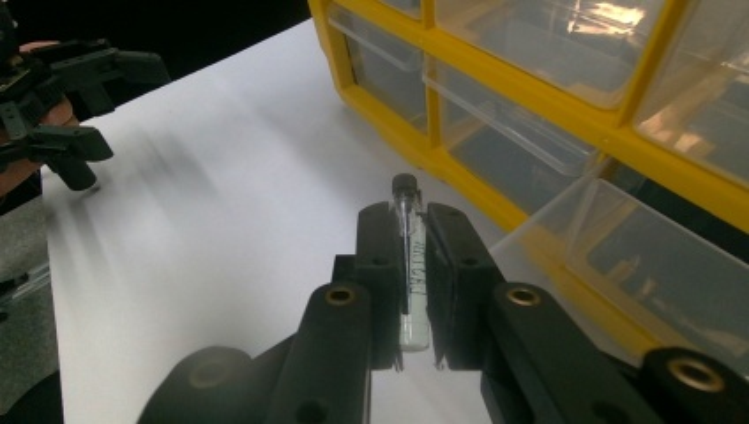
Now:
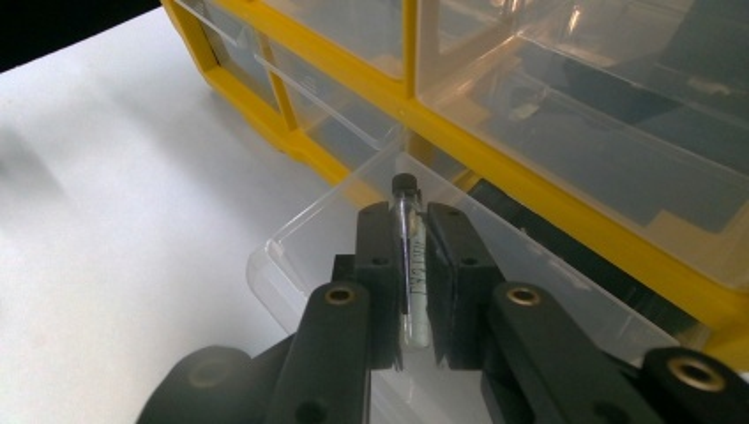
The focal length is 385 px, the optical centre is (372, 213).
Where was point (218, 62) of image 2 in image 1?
[355, 80]
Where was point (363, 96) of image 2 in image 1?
[554, 122]
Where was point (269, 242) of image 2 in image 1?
hidden
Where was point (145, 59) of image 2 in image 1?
[281, 75]
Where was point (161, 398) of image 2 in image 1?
on the gripper
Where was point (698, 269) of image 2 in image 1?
out of view
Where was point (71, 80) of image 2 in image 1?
[218, 93]
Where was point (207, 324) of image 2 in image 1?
hidden
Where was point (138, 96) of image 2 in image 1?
[277, 109]
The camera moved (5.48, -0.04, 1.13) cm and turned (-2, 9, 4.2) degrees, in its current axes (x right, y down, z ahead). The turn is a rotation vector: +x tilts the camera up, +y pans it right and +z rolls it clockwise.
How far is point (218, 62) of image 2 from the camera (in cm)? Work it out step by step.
In image 1: (355, 80)
Lens distortion: small
Without the rotation = (355, 80) rotated by (2, -9, -4.2) degrees = (282, 66)
Parallax in x = 282 - 218 = 64 px
Pixels from centre = 282 - 372 = -90 px
Depth = (focal length * move right - pixels from centre * move ahead) / parallax = (385 * 5.48 - (-90) * 1.13) / 64 = (2109.8 - (-101.7)) / 64 = 2211.5 / 64 = 34.6 cm
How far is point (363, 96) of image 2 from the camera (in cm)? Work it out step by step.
In image 1: (554, 122)
Lens distortion: small
Without the rotation = (554, 122) rotated by (2, -9, -4.2) degrees = (479, 103)
Parallax in x = 479 - 363 = 116 px
Pixels from centre = 479 - 372 = 107 px
Depth = (focal length * move right - pixels from centre * move ahead) / parallax = (385 * 5.48 - 107 * 1.13) / 116 = (2109.8 - 120.91) / 116 = 1988.89 / 116 = 17.1 cm
